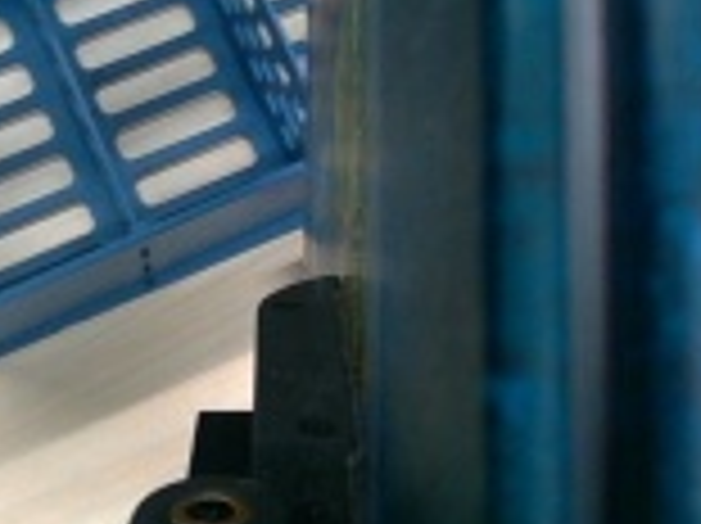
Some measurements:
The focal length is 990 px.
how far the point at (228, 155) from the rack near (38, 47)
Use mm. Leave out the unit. 102
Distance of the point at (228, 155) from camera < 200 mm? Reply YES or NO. NO
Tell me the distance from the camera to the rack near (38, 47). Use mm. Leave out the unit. 460
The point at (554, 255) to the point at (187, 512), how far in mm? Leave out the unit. 45
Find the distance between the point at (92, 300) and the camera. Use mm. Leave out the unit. 438
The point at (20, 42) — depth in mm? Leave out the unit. 459
